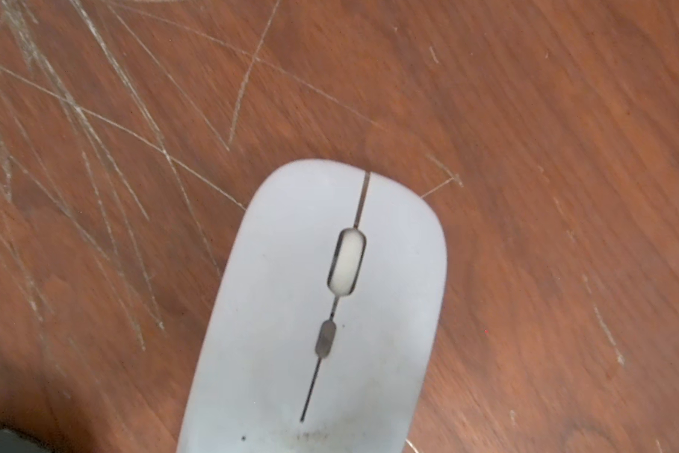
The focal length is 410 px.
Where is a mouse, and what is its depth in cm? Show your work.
Pixel: (326, 309)
Edge pixels: (203, 341), (417, 404)
Span in pixels = sqrt((417 - 203)^2 + (404 - 341)^2) = 223 px
True span ≈ 5.8 cm
Distance = focal length * true span / span in pixels = 410 * 5.8 / 223 = 10.7 cm
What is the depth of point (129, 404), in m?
0.123
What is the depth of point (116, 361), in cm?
12.1
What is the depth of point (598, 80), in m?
0.131
